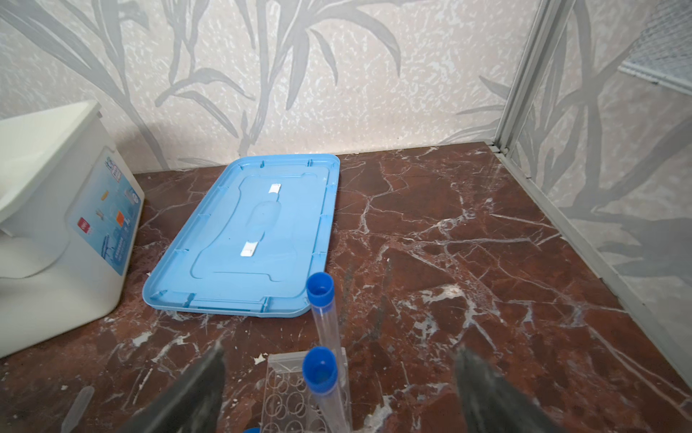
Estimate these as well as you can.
Adding atmospheric haze in post, where far objects fade toward gray, which of the blue lid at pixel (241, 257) or the blue cap at pixel (320, 372) would keep more of its original color?
a: the blue cap
b: the blue lid
Answer:
a
To stretch a string straight from the camera to one object, which needs the shorter string, the blue cap at pixel (320, 372) or the blue lid?
a: the blue lid
b: the blue cap
Answer:
b
If you cut the photo in half but wanted to keep the blue lid, which half would you throw away, right or left?
a: right
b: left
Answer:
a
